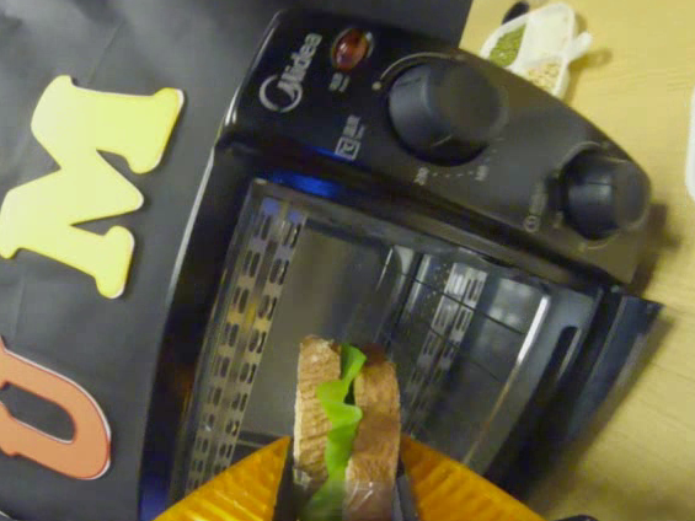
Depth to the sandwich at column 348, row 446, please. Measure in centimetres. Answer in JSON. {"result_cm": 10.6}
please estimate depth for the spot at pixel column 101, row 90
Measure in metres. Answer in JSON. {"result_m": 0.507}
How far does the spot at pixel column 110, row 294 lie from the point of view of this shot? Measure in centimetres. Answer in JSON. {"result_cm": 54.8}
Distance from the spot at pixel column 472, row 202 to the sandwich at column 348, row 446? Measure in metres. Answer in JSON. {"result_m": 0.098}
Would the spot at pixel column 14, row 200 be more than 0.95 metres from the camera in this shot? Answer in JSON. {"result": false}
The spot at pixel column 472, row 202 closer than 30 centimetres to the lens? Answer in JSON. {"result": true}
